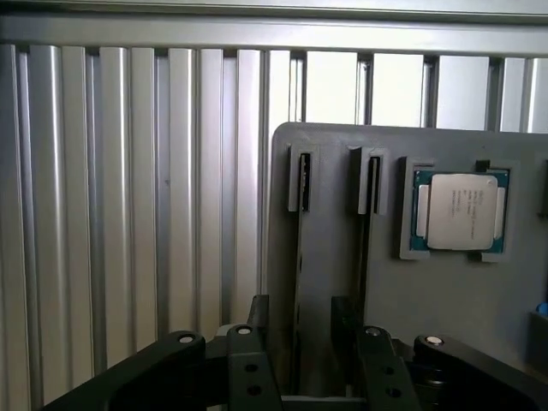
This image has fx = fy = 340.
Input: Is a grey holder block in the frame?
Output: Yes
Input: Find a processor chip and give the pixel.
Output: (461, 210)
